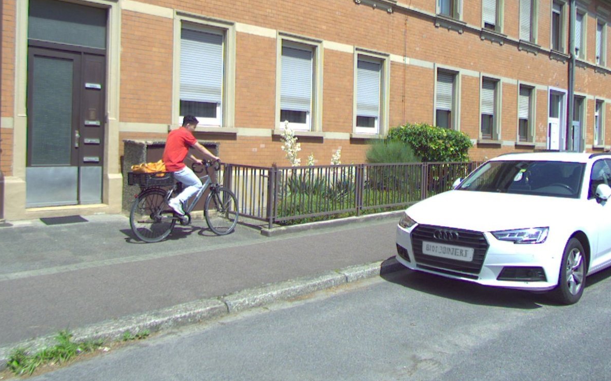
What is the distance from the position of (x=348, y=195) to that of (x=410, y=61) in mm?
4836

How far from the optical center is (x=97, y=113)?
26.2ft

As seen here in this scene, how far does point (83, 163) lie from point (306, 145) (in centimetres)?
474

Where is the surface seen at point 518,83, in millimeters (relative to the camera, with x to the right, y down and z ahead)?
(6942, -3402, 17153)

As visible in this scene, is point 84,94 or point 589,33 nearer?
point 84,94

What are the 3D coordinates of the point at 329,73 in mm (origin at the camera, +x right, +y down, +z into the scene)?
(537, -2511, 11264)

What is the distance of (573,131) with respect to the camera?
20075 millimetres

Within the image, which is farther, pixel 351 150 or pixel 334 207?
pixel 351 150

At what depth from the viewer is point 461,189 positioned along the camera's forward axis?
6.45 metres

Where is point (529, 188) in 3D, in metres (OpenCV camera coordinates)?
(2.58, -0.04, 6.18)

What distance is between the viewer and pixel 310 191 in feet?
27.4

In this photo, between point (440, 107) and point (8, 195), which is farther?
point (440, 107)

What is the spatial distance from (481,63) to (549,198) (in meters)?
11.1

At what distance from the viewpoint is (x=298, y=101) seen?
35.9ft

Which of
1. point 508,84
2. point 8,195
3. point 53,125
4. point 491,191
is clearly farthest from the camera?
point 508,84

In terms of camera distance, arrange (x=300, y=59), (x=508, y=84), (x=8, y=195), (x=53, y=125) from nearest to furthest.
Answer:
(x=8, y=195)
(x=53, y=125)
(x=300, y=59)
(x=508, y=84)

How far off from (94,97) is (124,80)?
546 millimetres

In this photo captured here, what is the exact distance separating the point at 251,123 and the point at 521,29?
11.5 m

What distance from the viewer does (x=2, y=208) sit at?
6801mm

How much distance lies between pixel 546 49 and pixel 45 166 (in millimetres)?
17078

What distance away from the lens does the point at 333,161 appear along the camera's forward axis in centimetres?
1017

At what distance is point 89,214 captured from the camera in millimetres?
7747

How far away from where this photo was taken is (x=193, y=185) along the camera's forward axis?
693 centimetres
